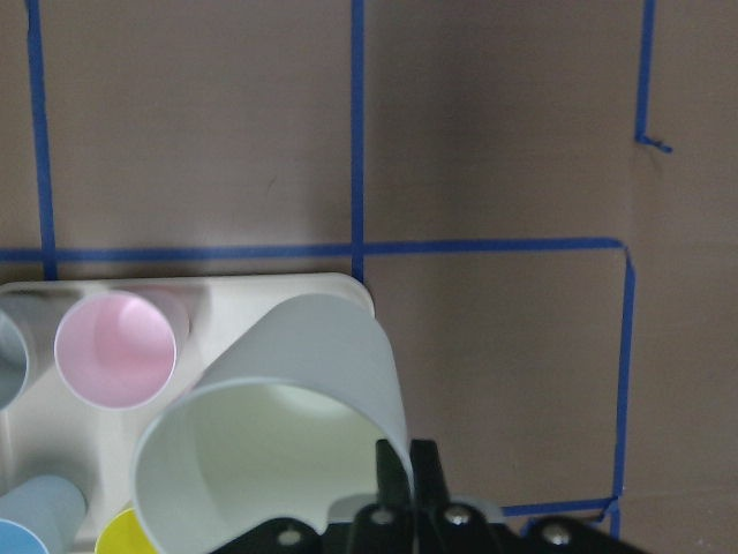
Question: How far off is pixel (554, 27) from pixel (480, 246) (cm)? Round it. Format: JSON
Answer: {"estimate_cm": 20}

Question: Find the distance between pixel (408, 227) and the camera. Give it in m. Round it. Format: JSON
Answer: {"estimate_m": 0.46}

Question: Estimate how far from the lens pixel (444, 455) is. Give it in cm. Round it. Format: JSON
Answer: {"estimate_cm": 48}

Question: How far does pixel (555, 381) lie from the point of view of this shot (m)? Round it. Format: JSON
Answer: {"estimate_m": 0.49}

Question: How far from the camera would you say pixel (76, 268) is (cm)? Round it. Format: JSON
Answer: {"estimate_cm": 43}

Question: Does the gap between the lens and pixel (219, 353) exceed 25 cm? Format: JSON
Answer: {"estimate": true}

